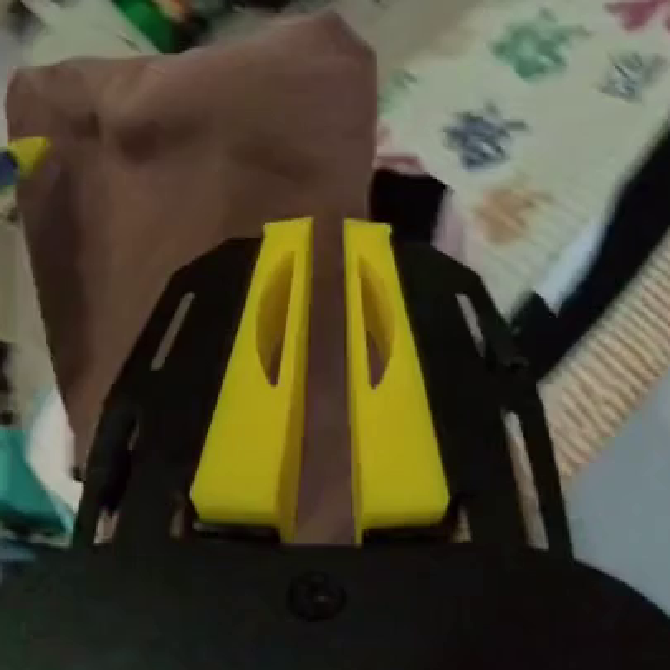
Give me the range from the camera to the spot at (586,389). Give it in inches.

13.9 in

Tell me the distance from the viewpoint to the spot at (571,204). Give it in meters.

0.421 m

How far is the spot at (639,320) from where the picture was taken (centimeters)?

34.4 cm

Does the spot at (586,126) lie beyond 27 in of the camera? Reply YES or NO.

NO

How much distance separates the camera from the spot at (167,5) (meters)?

1.887 m

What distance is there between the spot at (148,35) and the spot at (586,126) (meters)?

2.242 m

